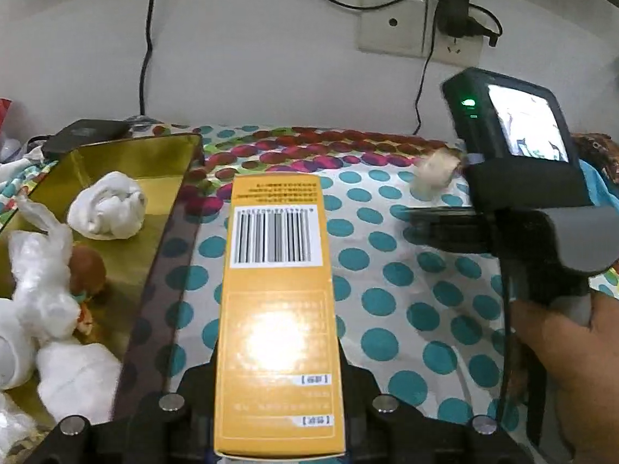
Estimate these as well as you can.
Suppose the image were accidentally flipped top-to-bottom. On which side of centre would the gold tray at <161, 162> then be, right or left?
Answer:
left
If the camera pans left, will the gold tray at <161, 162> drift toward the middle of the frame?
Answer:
yes
